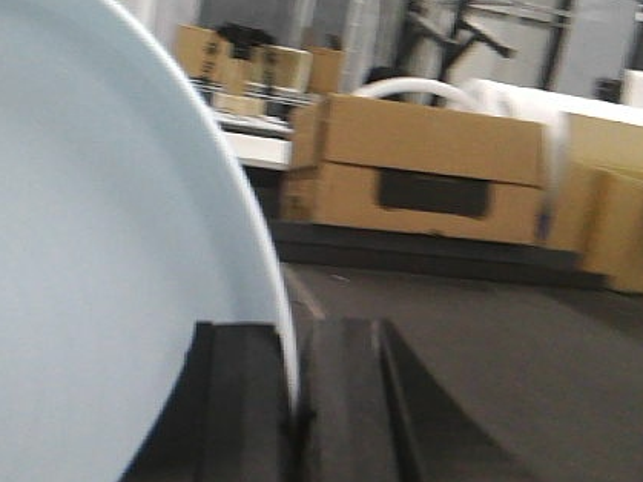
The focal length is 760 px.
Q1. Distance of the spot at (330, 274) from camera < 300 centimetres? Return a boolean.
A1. True

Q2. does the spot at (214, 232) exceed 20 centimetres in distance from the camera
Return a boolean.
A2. False

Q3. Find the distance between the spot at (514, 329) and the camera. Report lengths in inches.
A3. ~48 inches.

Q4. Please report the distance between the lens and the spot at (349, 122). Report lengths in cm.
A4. ~137 centimetres.

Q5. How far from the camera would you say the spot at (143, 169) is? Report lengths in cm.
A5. ~14 centimetres.

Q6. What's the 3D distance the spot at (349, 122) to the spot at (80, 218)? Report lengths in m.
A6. ~1.24 metres.

